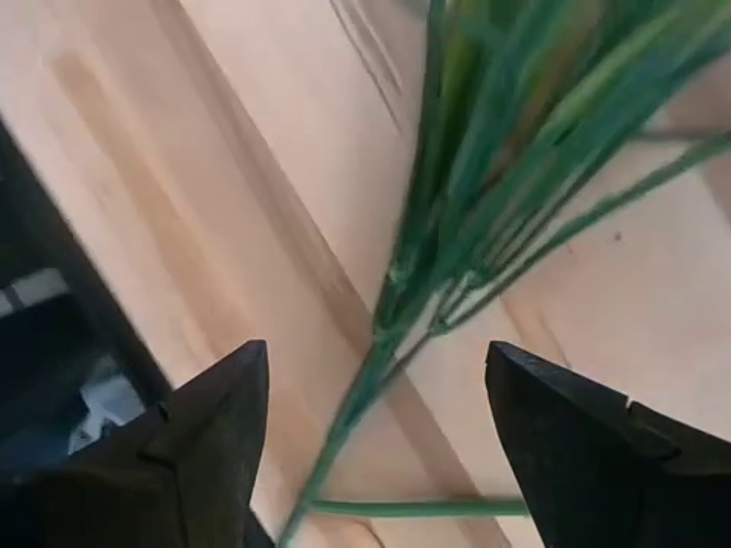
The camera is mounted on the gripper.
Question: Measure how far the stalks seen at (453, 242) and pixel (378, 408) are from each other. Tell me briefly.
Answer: Straight-line distance, the stalks seen at (453, 242) to pixel (378, 408): 62 mm.

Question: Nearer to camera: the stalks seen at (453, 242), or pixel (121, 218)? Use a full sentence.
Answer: Of the stalks seen at (453, 242) and pixel (121, 218), nearest the camera position is the stalks seen at (453, 242).

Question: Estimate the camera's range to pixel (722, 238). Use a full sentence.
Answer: Pixel (722, 238) appears at a camera distance of 111 mm.

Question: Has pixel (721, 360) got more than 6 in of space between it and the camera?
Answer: no

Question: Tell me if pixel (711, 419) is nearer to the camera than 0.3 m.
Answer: yes

